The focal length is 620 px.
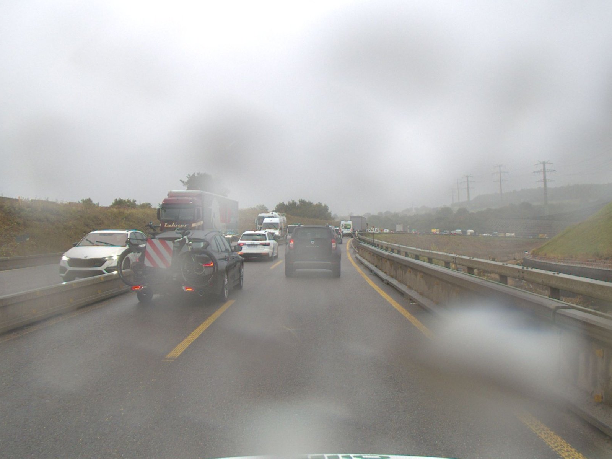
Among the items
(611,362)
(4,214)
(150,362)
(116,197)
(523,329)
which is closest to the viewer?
(611,362)

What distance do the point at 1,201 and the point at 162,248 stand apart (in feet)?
113

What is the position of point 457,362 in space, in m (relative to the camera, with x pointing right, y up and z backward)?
(1.74, -1.46, -7.12)

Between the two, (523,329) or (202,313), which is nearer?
(523,329)

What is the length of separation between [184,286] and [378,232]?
20.9 metres

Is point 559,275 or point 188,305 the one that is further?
point 188,305

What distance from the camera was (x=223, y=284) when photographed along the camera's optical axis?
436 inches

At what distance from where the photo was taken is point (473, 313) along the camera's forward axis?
8475 millimetres

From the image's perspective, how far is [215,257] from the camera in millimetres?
11072

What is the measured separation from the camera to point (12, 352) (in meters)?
8.50

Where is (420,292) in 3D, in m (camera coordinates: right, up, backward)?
(2.22, -1.15, -11.91)

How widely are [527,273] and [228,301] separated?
5503 mm

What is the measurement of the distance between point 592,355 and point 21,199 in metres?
45.7

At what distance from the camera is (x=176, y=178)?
36.1ft

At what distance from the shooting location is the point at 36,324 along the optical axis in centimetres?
977

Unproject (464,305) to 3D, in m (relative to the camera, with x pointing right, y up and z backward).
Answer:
(2.19, -1.00, -8.50)

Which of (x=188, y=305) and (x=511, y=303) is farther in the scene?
(x=188, y=305)

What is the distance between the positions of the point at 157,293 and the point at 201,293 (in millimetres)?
764

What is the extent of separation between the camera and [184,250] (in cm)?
1103

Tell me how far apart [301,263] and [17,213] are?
28842 millimetres

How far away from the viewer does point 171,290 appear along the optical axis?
1089 cm

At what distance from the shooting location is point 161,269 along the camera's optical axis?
1092 centimetres

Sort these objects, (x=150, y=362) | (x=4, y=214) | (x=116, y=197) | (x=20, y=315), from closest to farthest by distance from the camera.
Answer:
(x=150, y=362) → (x=20, y=315) → (x=116, y=197) → (x=4, y=214)
